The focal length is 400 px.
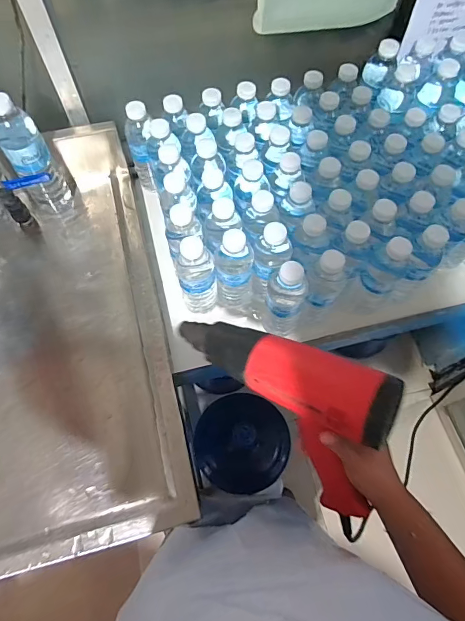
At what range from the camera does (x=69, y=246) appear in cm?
74.6

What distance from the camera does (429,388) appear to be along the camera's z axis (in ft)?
5.005

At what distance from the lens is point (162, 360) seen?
59.6 cm

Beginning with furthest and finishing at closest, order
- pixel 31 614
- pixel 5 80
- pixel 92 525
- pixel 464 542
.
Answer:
1. pixel 464 542
2. pixel 31 614
3. pixel 5 80
4. pixel 92 525

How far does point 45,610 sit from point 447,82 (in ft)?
5.580

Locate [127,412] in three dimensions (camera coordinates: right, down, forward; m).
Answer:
(-0.150, 0.145, 0.568)

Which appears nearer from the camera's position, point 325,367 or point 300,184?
point 325,367

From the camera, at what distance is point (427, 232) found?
54.5 cm

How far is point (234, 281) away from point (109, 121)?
1.181ft

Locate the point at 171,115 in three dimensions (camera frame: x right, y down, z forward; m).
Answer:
(-0.102, -0.324, 0.663)

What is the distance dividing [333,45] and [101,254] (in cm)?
56.3

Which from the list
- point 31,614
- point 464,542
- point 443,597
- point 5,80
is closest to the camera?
point 443,597

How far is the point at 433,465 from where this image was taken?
141.2 centimetres

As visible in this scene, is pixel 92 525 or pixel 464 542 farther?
pixel 464 542

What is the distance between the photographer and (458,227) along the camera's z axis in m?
0.568

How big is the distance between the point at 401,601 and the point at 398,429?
4.063 ft

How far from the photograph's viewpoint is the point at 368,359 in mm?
1545

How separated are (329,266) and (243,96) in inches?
13.81

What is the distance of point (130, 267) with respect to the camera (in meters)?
0.670

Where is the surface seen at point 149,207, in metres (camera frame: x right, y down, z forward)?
(-0.161, -0.201, 0.775)

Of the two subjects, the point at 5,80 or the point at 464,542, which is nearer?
the point at 5,80

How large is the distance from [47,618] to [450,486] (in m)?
1.378

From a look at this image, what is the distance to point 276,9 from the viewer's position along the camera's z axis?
618 mm
